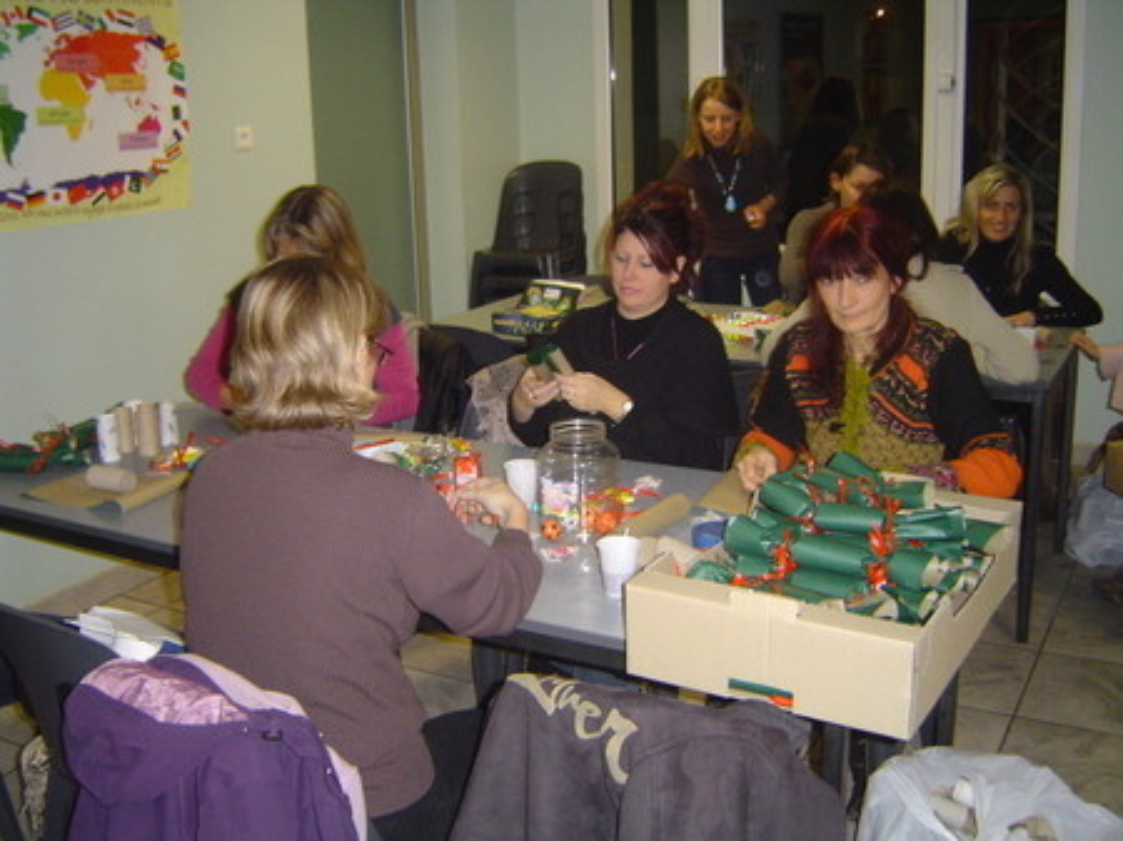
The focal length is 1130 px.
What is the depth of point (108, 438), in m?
2.578
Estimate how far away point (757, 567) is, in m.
1.681
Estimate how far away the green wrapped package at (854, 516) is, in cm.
170.1
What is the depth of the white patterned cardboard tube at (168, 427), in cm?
268.0
